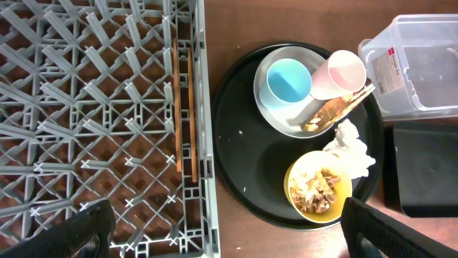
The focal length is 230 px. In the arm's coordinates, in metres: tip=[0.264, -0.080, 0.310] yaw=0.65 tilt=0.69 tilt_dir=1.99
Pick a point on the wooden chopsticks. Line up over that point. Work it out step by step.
Wooden chopsticks: pixel (191, 107)
Spot straight below the gripper: (193, 187)
Offset right in the picture ≈ -0.011 m
Offset up in the picture ≈ 0.135 m
Picture right, in the arm's axes = (cos(yaw), sin(yaw)) = (cos(0.65), sin(0.65)) = (0.796, 0.605)
Picture up, in the arm's axes = (-sin(yaw), cos(yaw)) = (-0.605, 0.796)
Move = offset right · picture right + offset up · picture up = -0.011 · (0.796, 0.605) + 0.135 · (-0.605, 0.796) = (-0.090, 0.101) m
Target = tip + move = (0.264, -0.080) + (-0.090, 0.101) = (0.174, 0.021) m
Distance to move = √((-0.090)² + 0.101²) = 0.135 m
Already lined up (within 0.02 m)? 0.135 ≥ 0.02, so no
